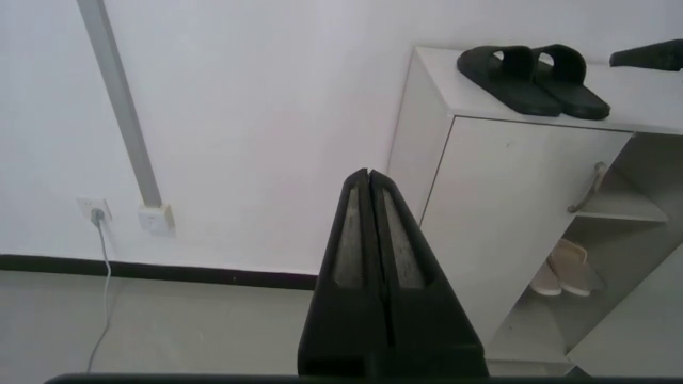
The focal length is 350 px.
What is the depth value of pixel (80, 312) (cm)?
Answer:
101.2 centimetres
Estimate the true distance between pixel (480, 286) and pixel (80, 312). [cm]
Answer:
110.6 centimetres
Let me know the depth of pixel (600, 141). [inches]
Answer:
19.8 inches
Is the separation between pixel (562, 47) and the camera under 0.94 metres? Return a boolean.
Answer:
true
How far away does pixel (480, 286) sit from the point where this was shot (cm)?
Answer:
71.6 centimetres
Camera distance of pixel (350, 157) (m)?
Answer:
0.857 metres
